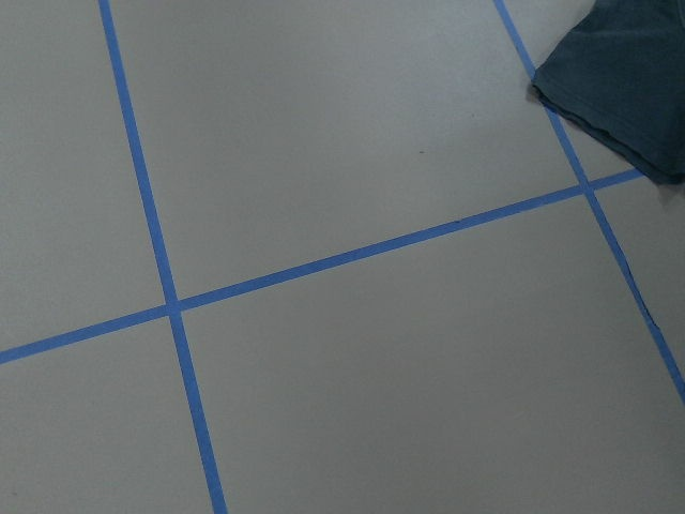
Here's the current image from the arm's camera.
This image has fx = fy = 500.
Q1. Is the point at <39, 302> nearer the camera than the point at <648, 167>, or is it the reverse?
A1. point at <39, 302>

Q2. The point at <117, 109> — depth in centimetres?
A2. 47.4

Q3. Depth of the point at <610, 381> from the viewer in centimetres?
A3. 43.4

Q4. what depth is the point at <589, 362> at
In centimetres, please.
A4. 43.8

